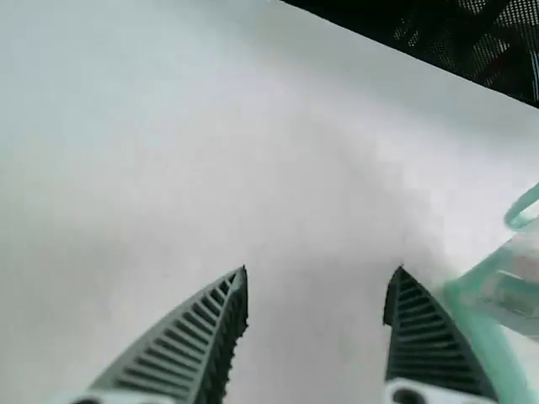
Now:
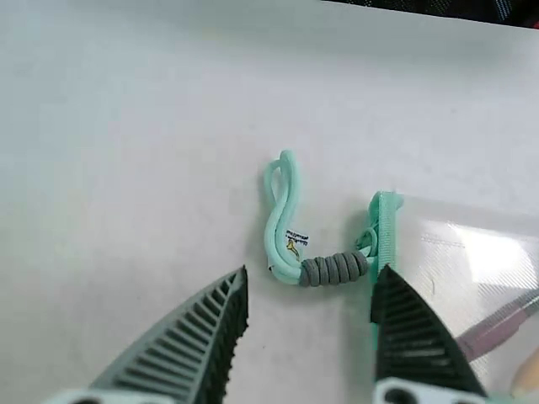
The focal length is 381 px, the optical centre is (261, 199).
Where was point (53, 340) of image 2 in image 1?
[84, 296]
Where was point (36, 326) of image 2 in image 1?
[72, 280]
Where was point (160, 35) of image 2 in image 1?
[229, 48]
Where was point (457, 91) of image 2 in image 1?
[472, 167]
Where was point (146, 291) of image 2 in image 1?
[172, 274]
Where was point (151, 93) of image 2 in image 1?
[210, 99]
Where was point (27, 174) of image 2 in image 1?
[89, 143]
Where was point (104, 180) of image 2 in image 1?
[154, 166]
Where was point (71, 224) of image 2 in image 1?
[119, 198]
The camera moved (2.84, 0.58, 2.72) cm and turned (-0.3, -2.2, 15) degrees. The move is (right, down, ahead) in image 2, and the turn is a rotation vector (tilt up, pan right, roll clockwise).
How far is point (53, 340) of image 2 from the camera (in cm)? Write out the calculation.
Match in image 1: (84, 296)
Lens distortion: small
With the camera's turn undone = (84, 296) rotated by (0.3, 2.2, -15) degrees = (132, 332)
Parallax in x = 132 - 53 = 79 px
Pixels from centre = 132 - 261 = -129 px
Depth = (focal length * move right - pixels from centre * move ahead) / parallax = (381 * 2.84 - (-129) * 2.72) / 79 = (1082.04 - (-350.88)) / 79 = 1432.92 / 79 = 18.1 cm
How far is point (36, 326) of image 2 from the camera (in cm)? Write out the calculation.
Match in image 1: (72, 280)
Lens distortion: small
With the camera's turn undone = (72, 280) rotated by (0.3, 2.2, -15) degrees = (116, 320)
Parallax in x = 116 - 36 = 80 px
Pixels from centre = 116 - 261 = -145 px
Depth = (focal length * move right - pixels from centre * move ahead) / parallax = (381 * 2.84 - (-145) * 2.72) / 80 = (1082.04 - (-394.4)) / 80 = 1476.44 / 80 = 18.5 cm
